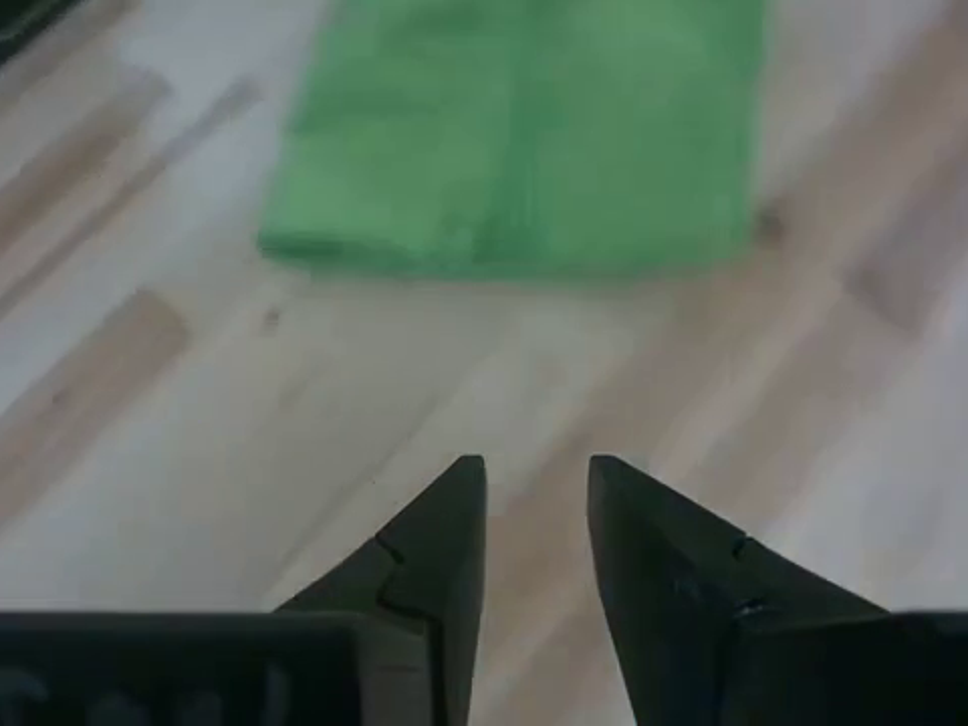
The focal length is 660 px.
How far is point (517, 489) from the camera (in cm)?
25.5
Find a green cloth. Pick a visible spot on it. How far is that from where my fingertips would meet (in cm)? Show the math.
Where the fingertips would meet: pixel (538, 478), depth ≈ 10.9 cm
Green cloth: pixel (519, 142), depth ≈ 29.5 cm
Ahead = object depth - fingertip depth = 29.5 - 10.9 = 18.6 cm
Right of the fingertips ≈ 1.0 cm
Down from the fingertips ≈ -12.0 cm
Straight-line distance = sqrt(ahead^2 + right^2 + down^2) = sqrt(18.6^2 + 1.0^2 + (-12.0)^2) = 22.2 cm
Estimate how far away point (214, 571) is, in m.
0.251
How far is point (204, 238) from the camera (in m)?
0.290
